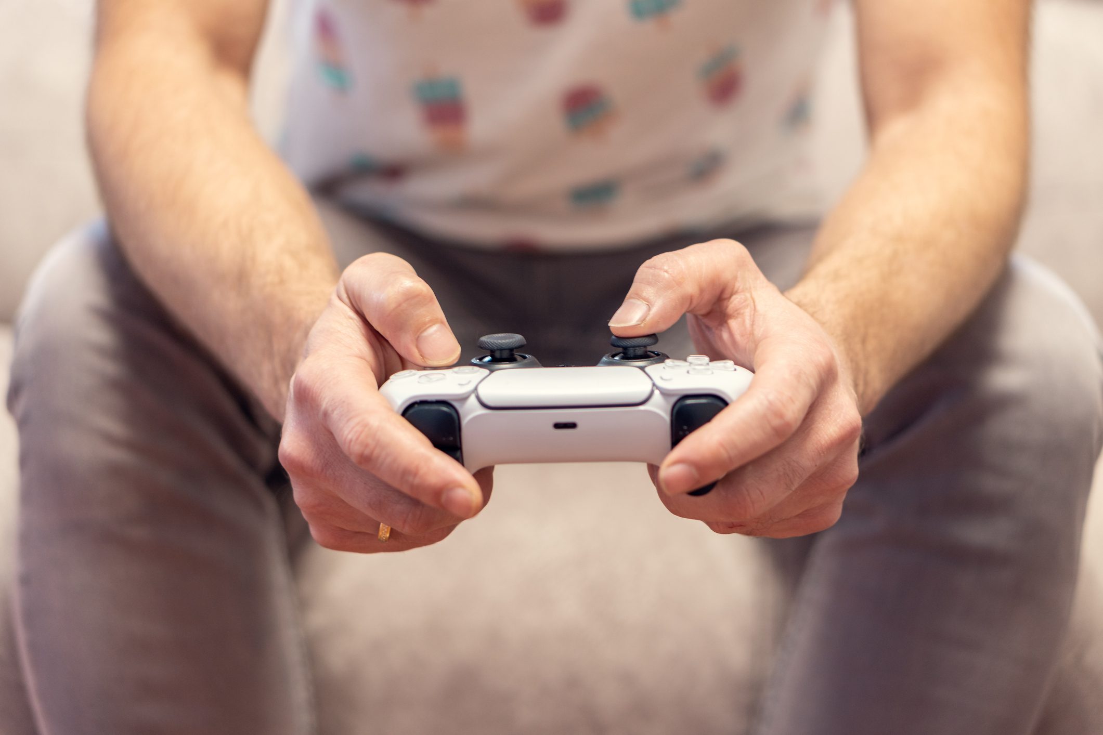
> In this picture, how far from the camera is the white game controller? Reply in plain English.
Roughly 52.2 cm.
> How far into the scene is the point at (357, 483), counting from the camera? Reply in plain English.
I'd estimate 54.0 cm.
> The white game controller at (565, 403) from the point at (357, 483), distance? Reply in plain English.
Looks like 9.5 cm.
